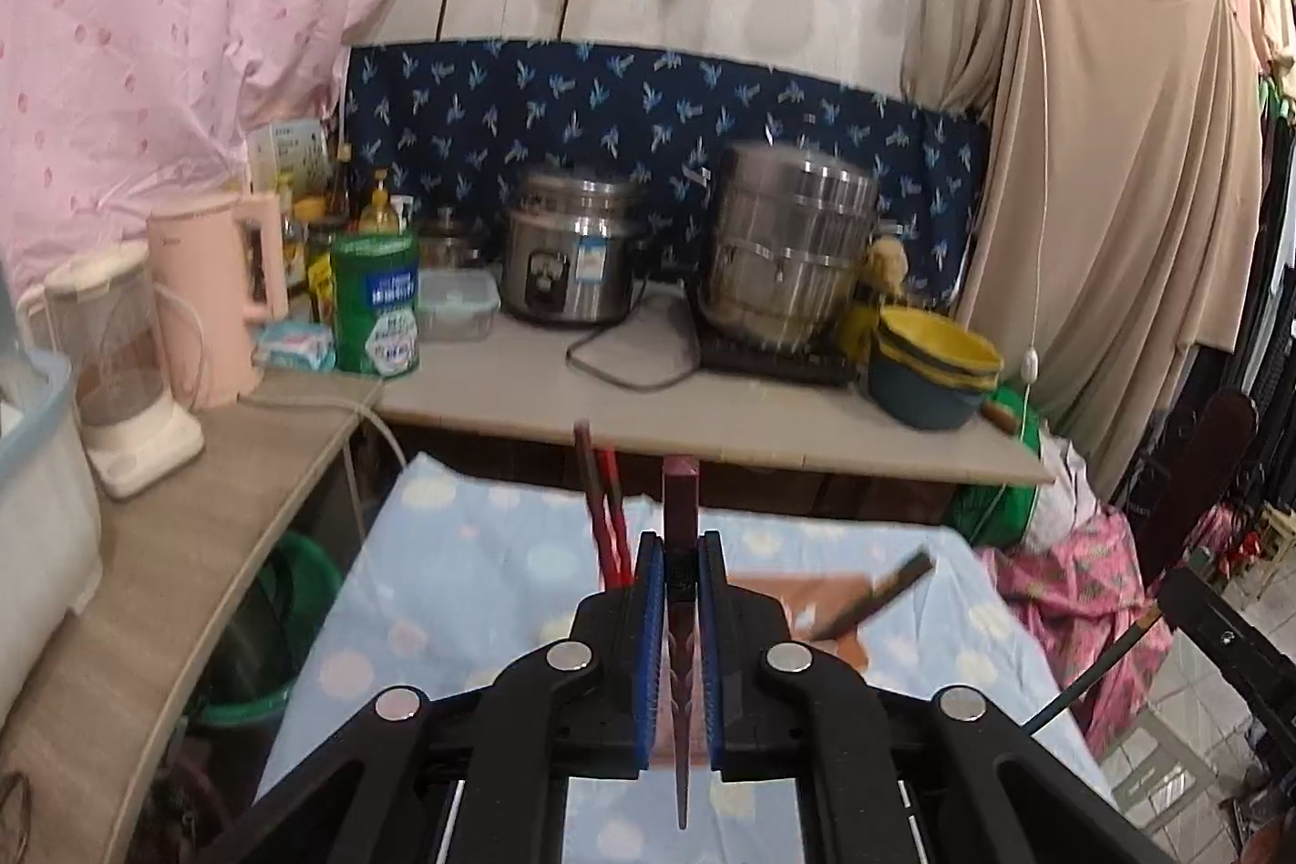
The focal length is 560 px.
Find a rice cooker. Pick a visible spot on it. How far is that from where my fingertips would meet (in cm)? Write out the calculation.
Where the fingertips would meet: at (678, 547), depth ≈ 13.1 cm
Rice cooker: at (570, 262), depth ≈ 87.9 cm
Forward = object depth - fingertip depth = 87.9 - 13.1 = 74.8 cm
Right of the fingertips ≈ -17.7 cm
Down from the fingertips ≈ -26.0 cm
Total distance = sqrt(forward^2 + right^2 + down^2) = sqrt(74.8^2 + (-17.7)^2 + (-26.0)^2) = 81.1 cm
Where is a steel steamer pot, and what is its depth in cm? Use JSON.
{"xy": [793, 243], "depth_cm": 81.4}
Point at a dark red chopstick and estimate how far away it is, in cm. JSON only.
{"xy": [681, 512], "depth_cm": 11.5}
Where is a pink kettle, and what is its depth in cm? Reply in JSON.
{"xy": [219, 293], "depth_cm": 47.2}
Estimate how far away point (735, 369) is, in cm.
91.0
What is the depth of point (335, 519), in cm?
68.5
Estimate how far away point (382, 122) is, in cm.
99.2
